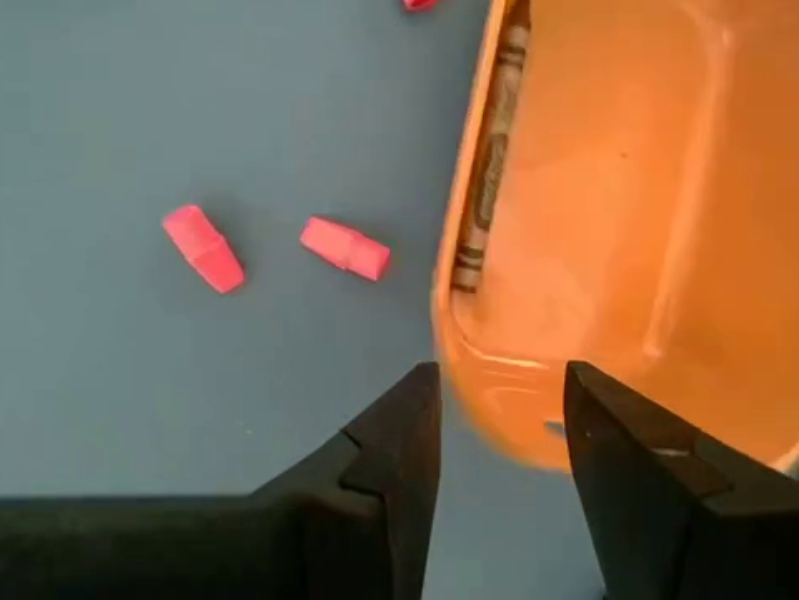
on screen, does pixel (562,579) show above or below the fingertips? Below.
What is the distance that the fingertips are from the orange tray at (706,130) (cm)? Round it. Approximately 13 centimetres.
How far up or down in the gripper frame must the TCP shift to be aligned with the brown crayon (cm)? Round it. 3 centimetres up.
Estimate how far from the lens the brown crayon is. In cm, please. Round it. Approximately 16 centimetres.
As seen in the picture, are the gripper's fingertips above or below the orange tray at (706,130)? Below.
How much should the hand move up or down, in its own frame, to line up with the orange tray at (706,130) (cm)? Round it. 4 centimetres up.
